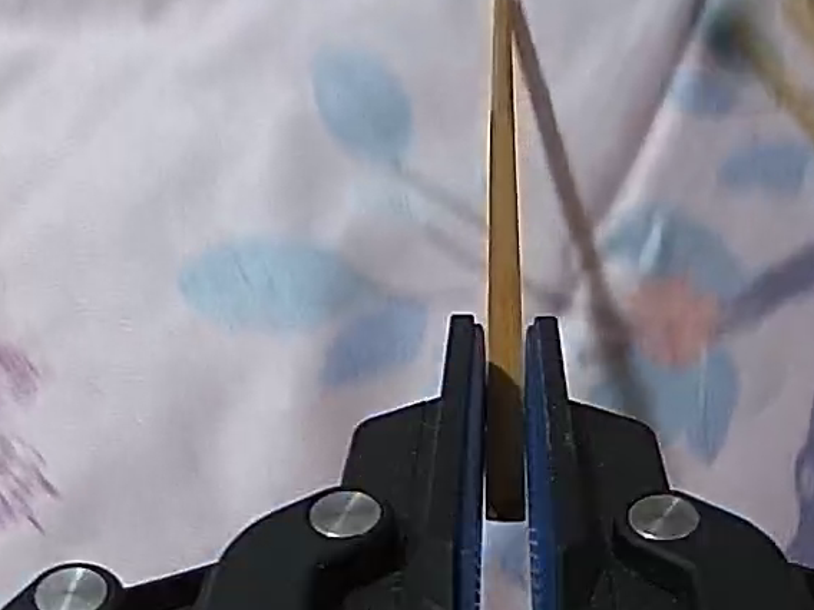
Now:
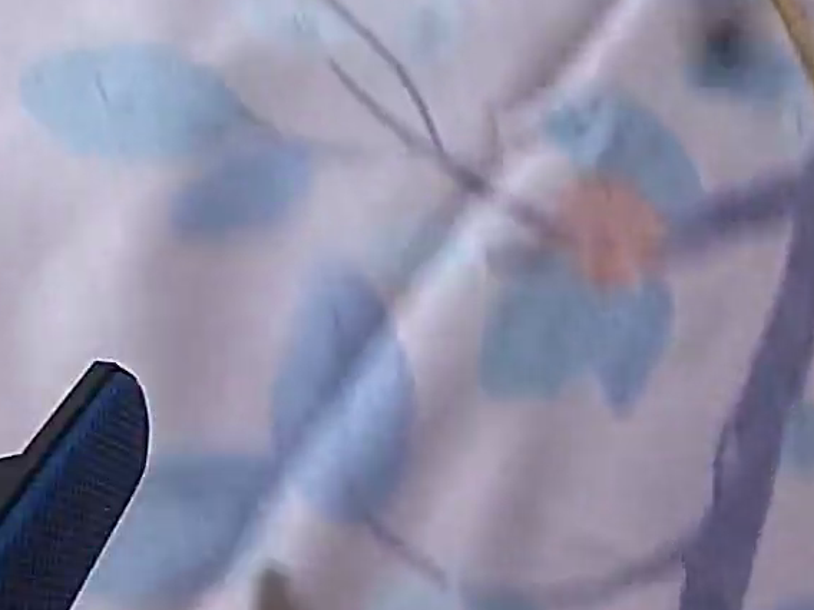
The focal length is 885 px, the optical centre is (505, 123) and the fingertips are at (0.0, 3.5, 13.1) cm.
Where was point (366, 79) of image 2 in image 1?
[455, 237]
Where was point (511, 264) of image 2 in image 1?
[598, 360]
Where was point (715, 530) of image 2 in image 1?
[806, 540]
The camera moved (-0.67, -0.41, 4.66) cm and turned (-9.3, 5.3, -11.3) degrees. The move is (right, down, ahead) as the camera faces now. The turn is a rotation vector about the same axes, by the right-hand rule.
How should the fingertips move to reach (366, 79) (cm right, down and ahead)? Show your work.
In image 1: (455, 237)
Lens distortion: small
Corrected for the turn = (455, 237) rotated by (9.3, -5.3, 11.3) degrees = (366, 74)
Shift in y = 74 − 79 = -5 px, too small to triangulate
Depth ≈ 19.4 cm
Right of the camera = (x − centre x) × depth / focal length = (366 − 505) × 19.4 / 885 = -3.0 cm
Down from the camera = (y − centre y) × depth / focal length = (79 − 123) × 19.4 / 885 = -1.0 cm
From the fingertips = (right, down, depth) − fingertips = (-3.0, -1.0, 19.4) − (0.0, 3.5, 13.1) = (-3.0, -4.5, 6.3) cm
Between the fingers? no
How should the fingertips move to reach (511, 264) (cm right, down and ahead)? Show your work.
In image 1: (598, 360)
Lens distortion: too large to triangulate
Depth ≈ 18.7 cm
Right of the camera = (x − centre x) × depth / focal length = (511 − 505) × 18.7 / 885 = 0.1 cm
Down from the camera = (y − centre y) × depth / focal length = (264 − 123) × 18.7 / 885 = 3.0 cm
From the fingertips = (right, down, depth) − fingertips = (0.1, 3.0, 18.7) − (0.0, 3.5, 13.1) = (0.1, -0.5, 5.6) cm
Between the fingers? no
